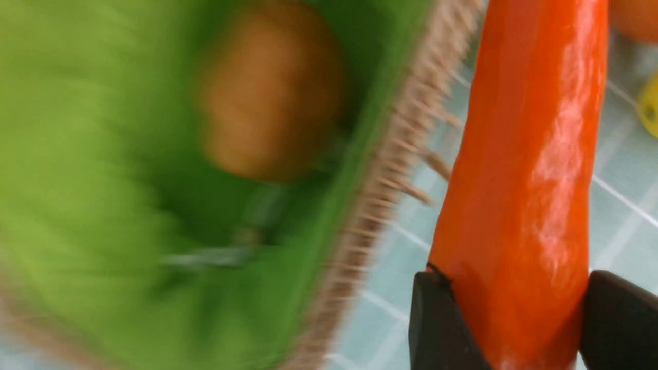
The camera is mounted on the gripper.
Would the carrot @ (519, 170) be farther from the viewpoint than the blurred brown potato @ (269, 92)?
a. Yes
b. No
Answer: b.
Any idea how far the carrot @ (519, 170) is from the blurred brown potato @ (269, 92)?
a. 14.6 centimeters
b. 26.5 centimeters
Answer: a.
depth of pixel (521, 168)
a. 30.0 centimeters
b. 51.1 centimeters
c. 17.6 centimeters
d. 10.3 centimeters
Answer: d.
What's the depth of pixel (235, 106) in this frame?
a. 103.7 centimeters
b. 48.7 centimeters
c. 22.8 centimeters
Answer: c.
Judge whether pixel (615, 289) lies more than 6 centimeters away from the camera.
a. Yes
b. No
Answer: a.
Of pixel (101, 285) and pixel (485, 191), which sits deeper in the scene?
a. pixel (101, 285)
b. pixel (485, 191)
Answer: a.
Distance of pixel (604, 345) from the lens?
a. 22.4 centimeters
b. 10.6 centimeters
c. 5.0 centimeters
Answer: b.
